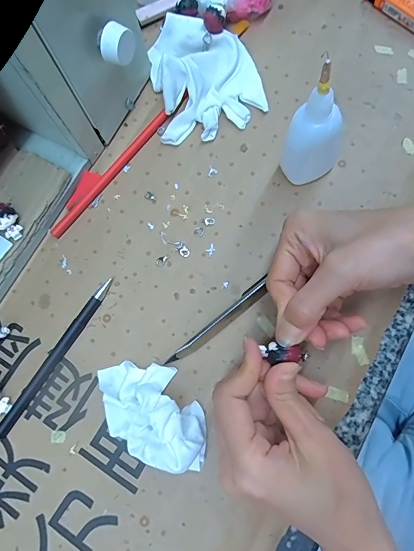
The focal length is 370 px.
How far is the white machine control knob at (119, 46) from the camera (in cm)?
26.0
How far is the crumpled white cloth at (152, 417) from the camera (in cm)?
24.7
